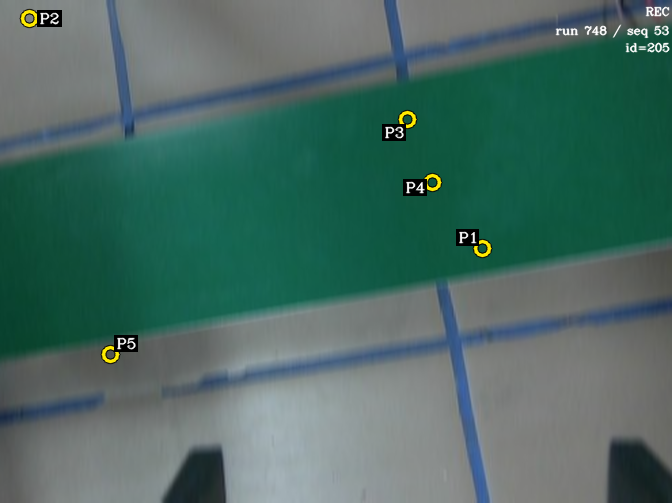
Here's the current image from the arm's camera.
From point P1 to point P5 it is 33.7 centimetres.
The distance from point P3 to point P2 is 37.5 centimetres.
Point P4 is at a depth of 44.2 centimetres.
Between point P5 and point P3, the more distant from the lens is point P5.
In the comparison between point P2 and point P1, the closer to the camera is point P1.
